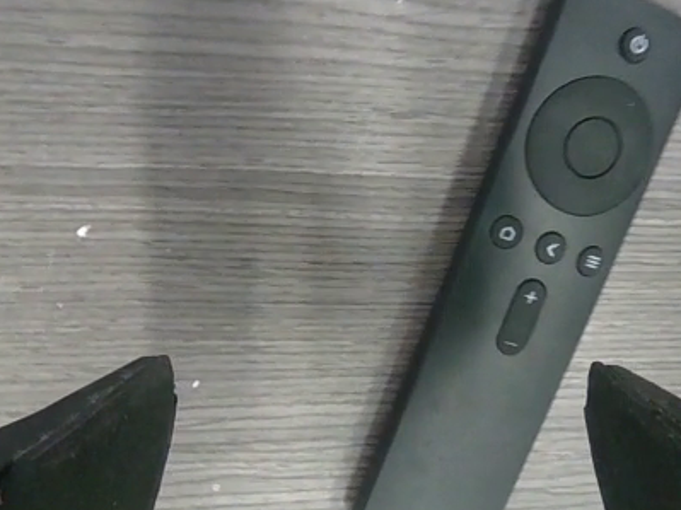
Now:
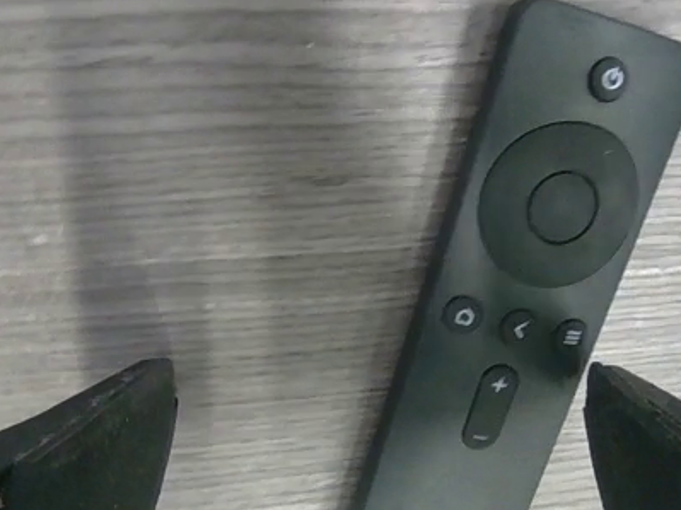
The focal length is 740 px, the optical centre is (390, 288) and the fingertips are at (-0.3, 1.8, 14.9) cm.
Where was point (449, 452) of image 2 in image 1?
[483, 359]
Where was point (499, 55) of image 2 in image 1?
[548, 22]
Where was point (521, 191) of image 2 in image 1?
[561, 130]
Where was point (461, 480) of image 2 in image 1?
[492, 385]
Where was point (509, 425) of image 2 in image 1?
[536, 335]
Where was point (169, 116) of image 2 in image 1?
[283, 47]
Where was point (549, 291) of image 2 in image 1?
[577, 219]
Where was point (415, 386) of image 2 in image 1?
[457, 300]
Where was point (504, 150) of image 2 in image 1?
[549, 95]
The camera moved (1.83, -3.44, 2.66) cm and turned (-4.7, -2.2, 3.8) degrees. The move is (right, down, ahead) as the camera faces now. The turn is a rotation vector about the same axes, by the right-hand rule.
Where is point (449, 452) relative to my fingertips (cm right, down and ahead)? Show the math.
In image 1: (483, 359)
Lens distortion: small
With the camera's turn undone = (483, 359) rotated by (4.7, 2.2, -3.8) degrees = (514, 291)
Shift in y = 291 − 452 = -161 px
Pixels from centre = 291 − 288 = 3 px
Depth = (focal length × move down − pixels from centre × move ahead) ÷ shift = (740 × (-3.44) − 3 × 2.66) ÷ (-161) = (-2545.6 − 7.98) ÷ (-161) = -2553.58 ÷ (-161) = 15.9 cm
Right of the camera = (x − centre x) × depth ÷ focal length = (449 − 390) × 15.9 ÷ 740 = 1.3 cm
Down from the camera = (y − centre y) × depth ÷ focal length = (452 − 288) × 15.9 ÷ 740 = 3.5 cm
Offset = (right, down, depth) − fingertips = (1.3, 3.5, 15.9) − (-0.3, 1.8, 14.9) = (1.6, 1.7, 1.0) cm
Is that point where the fingertips would close? no
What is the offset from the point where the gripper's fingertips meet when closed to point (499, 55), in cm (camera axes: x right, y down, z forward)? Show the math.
In image 1: (548, 22)
Lens distortion: small
With the camera's turn undone = (548, 22) rotated by (4.7, 2.2, -3.8) degrees = (563, -63)
Shift in y = -63 − 55 = -118 px
Pixels from centre = -63 − 288 = -351 px
Depth = (focal length × move down − pixels from centre × move ahead) ÷ shift = (740 × (-3.44) − (-351) × 2.66) ÷ (-118) = (-2545.6 − (-933.66)) ÷ (-118) = -1611.94 ÷ (-118) = 13.7 cm
Right of the camera = (x − centre x) × depth ÷ focal length = (499 − 390) × 13.7 ÷ 740 = 2.0 cm
Down from the camera = (y − centre y) × depth ÷ focal length = (55 − 288) × 13.7 ÷ 740 = -4.3 cm
Offset = (right, down, depth) − fingertips = (2.0, -4.3, 13.7) − (-0.3, 1.8, 14.9) = (2.3, -6.1, -1.2) cm
Is that point where the fingertips would close? no
